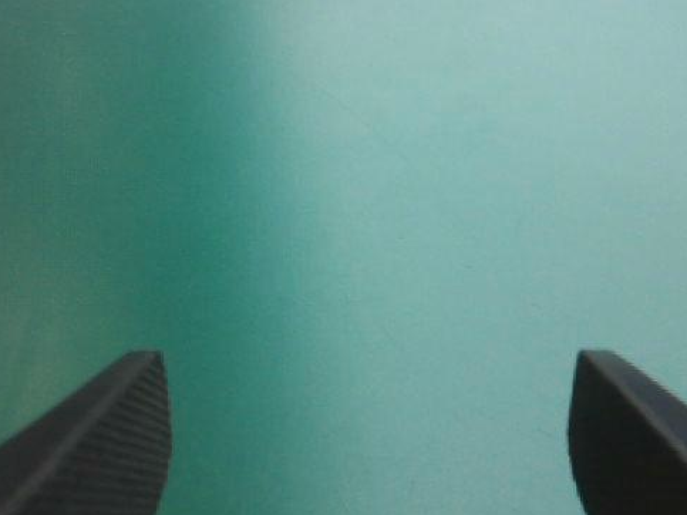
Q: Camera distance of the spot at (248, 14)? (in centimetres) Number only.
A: 58.7
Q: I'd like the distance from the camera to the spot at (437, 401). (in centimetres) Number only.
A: 37.1
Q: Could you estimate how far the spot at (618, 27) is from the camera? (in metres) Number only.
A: 0.572
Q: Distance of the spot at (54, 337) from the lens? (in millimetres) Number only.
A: 399
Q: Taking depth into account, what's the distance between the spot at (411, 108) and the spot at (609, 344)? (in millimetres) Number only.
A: 222
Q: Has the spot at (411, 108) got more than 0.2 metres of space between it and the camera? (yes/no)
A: Yes.
